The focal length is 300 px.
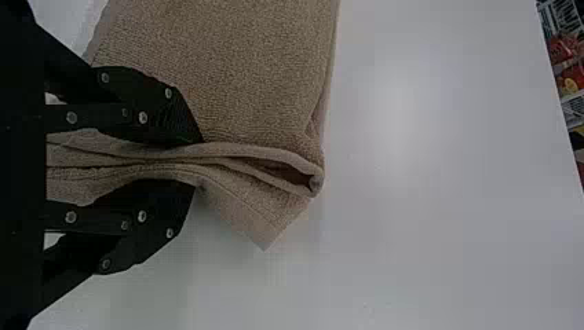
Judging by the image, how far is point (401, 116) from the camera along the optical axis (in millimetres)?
275

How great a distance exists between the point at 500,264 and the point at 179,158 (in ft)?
0.93

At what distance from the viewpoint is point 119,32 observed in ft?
0.67

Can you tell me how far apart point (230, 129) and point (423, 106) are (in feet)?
0.62

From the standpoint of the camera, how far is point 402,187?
0.828 feet

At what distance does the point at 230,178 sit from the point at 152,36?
117 millimetres

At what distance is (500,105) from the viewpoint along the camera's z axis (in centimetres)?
33.0

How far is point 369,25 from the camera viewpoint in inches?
11.70

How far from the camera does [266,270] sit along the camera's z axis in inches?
7.54

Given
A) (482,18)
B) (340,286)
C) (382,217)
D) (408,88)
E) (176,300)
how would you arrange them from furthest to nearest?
(482,18) > (408,88) > (382,217) > (340,286) > (176,300)

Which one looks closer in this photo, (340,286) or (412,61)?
(340,286)

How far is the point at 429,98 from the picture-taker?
29.3cm

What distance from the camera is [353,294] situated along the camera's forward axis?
208mm

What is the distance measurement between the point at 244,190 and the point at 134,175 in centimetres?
6.5

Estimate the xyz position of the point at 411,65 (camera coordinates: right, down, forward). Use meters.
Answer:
(0.115, -0.099, 0.299)

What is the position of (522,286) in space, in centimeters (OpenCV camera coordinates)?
(20.5, 11.2, 26.8)

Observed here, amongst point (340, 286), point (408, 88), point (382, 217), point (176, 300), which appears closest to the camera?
point (176, 300)

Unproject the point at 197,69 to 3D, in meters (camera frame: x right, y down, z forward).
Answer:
(-0.070, -0.067, 0.210)

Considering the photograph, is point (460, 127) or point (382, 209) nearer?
point (382, 209)

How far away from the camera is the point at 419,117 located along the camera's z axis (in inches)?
11.11

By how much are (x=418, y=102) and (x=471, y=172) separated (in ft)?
0.28
